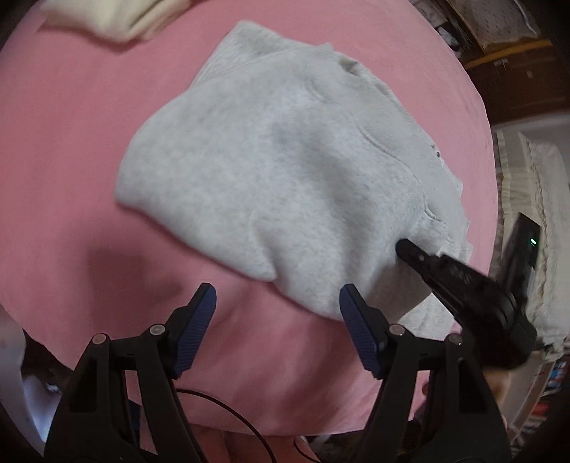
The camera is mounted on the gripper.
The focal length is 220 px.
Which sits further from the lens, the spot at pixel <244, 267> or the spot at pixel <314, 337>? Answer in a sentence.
The farther one is the spot at pixel <314, 337>.
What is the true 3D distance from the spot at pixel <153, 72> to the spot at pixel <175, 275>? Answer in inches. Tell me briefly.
Close to 8.5 inches.
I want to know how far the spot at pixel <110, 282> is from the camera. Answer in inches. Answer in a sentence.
The depth is 5.9 inches.
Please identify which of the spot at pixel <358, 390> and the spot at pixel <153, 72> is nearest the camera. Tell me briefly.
The spot at pixel <153, 72>, it seems.
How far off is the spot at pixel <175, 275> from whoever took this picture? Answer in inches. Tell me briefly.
Approximately 7.0 inches.
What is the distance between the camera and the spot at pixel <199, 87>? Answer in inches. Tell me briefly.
6.0 inches from the camera.
